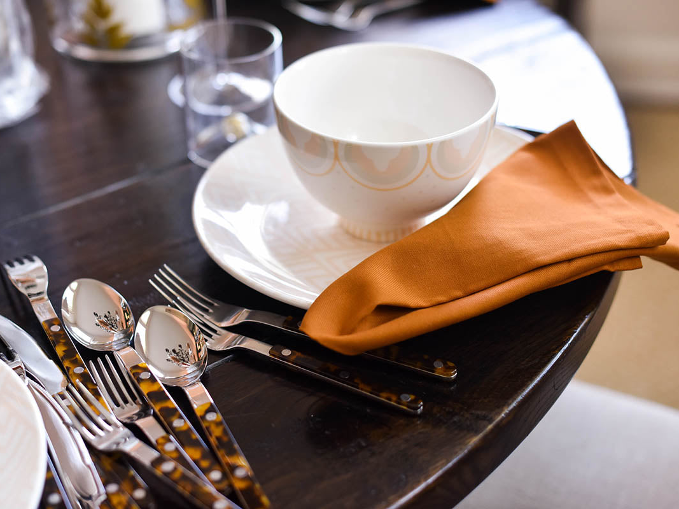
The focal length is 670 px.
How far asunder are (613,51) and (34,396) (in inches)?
79.2

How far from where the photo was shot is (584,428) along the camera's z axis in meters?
0.63

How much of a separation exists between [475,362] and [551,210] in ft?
0.47

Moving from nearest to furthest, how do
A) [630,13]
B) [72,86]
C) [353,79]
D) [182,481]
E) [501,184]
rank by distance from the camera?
[182,481], [501,184], [353,79], [72,86], [630,13]

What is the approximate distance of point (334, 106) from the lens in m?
0.62

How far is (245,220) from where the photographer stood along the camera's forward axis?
573mm

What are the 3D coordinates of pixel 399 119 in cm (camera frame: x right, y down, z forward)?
(6, -13, 63)

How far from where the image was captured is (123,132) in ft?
2.53

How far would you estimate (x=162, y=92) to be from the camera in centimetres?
86

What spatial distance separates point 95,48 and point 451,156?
0.64 meters

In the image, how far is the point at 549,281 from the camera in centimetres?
46

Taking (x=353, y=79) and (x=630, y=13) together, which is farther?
(x=630, y=13)

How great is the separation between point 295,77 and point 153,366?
283 millimetres

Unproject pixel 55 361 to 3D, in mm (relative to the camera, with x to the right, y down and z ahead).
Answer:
(-189, 71, 446)

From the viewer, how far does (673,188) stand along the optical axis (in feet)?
5.38

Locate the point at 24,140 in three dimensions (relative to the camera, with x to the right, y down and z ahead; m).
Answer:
(-0.35, -0.13, 0.75)

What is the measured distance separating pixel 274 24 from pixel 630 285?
927 mm

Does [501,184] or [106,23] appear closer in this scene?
[501,184]

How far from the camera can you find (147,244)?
0.58 m

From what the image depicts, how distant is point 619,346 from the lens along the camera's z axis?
1.31 meters

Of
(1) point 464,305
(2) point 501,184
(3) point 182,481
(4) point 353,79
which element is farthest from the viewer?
(4) point 353,79

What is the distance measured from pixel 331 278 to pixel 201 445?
0.17 m
